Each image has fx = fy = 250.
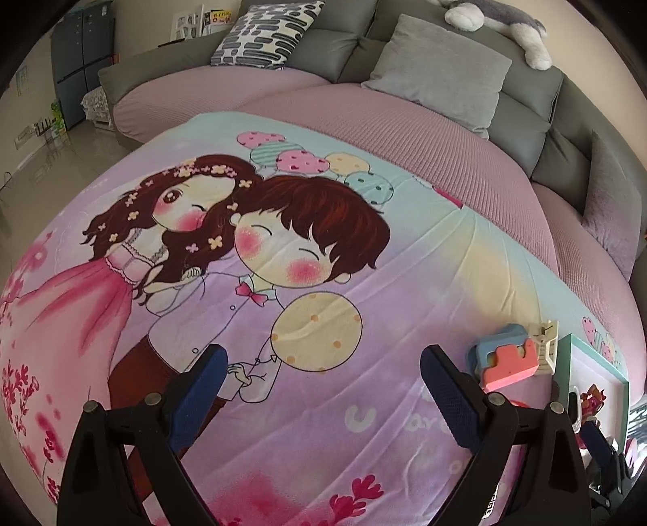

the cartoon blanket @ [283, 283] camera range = 7.6 inches.
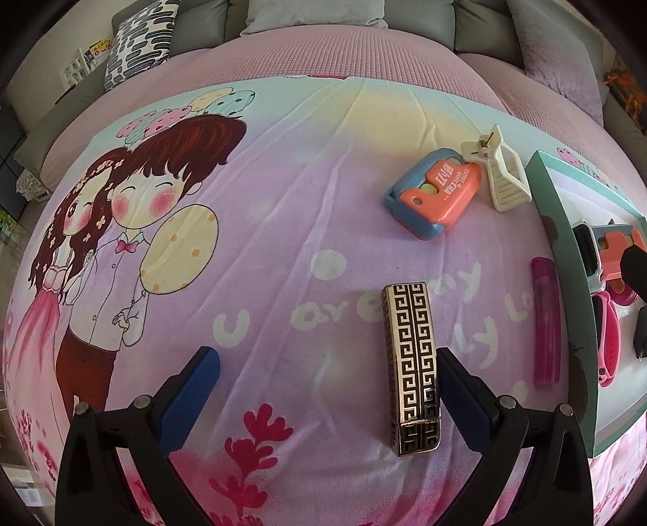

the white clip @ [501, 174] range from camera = 4.6 inches.
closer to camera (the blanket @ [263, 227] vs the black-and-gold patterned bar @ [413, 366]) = The black-and-gold patterned bar.
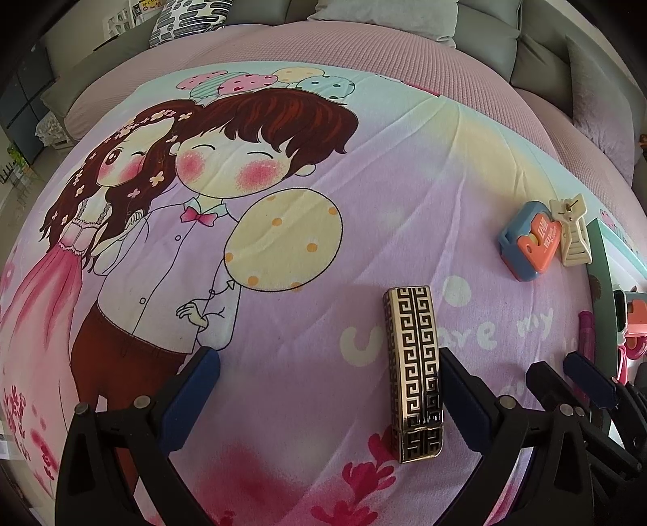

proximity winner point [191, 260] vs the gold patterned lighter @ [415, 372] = The gold patterned lighter @ [415, 372].
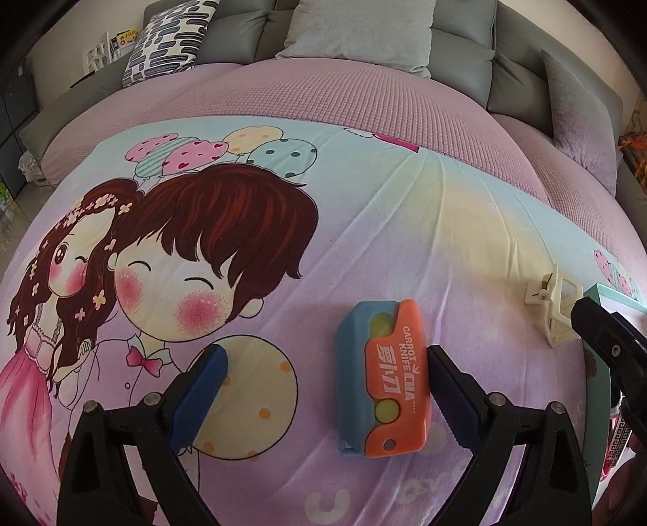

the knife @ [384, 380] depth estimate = 3.7 inches.
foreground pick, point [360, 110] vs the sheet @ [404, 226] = The sheet @ [404, 226].
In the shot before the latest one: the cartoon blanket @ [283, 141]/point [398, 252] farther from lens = The cartoon blanket @ [283, 141].
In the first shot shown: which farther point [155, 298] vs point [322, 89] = Point [322, 89].
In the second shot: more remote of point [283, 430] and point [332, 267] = Point [332, 267].
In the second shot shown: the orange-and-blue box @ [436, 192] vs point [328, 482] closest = Point [328, 482].
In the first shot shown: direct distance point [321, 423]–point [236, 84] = 31.5 inches.
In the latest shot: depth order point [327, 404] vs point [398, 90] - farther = Point [398, 90].
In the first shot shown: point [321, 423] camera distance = 5.6 inches.
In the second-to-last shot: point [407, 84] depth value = 8.6 inches.
